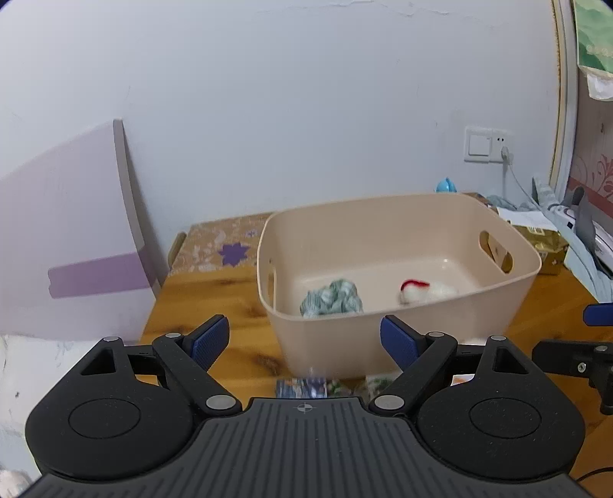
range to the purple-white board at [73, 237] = 51.8 cm
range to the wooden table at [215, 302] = 41.1 cm
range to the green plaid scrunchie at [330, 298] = 34.3 cm
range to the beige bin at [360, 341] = 22.8 cm
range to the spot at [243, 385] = 28.9 cm
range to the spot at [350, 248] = 41.2 cm
